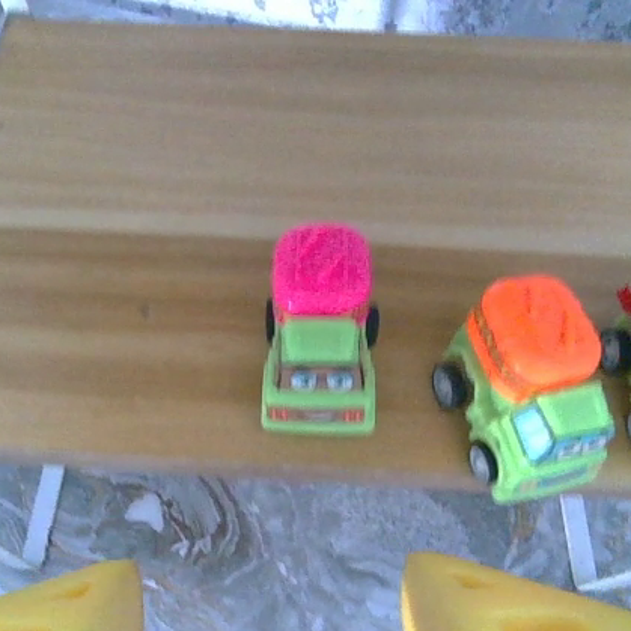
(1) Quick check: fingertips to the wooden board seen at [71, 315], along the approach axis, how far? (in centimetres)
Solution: Roughly 10.0 cm.
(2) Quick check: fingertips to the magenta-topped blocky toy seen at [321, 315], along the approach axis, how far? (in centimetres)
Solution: Roughly 6.7 cm.
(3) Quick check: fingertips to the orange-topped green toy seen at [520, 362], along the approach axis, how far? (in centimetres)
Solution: Roughly 5.2 cm.
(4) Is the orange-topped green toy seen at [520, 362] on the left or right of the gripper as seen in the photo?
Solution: Right.
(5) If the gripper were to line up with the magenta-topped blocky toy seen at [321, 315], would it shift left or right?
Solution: Right.
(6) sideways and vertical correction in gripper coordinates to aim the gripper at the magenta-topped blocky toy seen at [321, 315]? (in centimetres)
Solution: Right: 1.3 cm, up: 2.0 cm.
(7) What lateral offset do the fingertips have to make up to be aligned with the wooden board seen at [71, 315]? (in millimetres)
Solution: Left: 60 mm.
